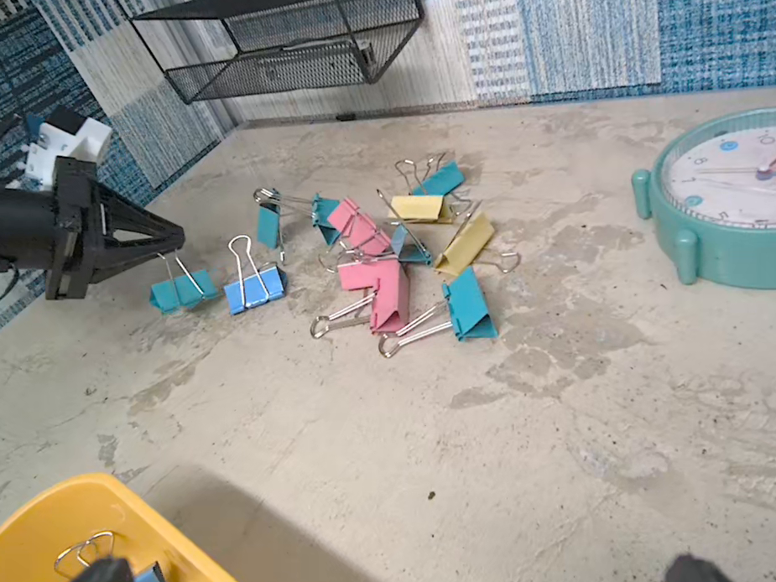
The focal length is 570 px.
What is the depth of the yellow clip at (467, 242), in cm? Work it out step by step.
True size ≈ 5.5 cm
Edge pixels: (443, 273), (487, 218)
Size in the image = √((487 - 443)² + (273 - 218)²) = 70 px
Depth = focal length · true size / size in the image = 570 · 5.5 / 70 = 44.8 cm
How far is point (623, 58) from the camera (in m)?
0.552
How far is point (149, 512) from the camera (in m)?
0.266
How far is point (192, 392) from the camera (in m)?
0.437
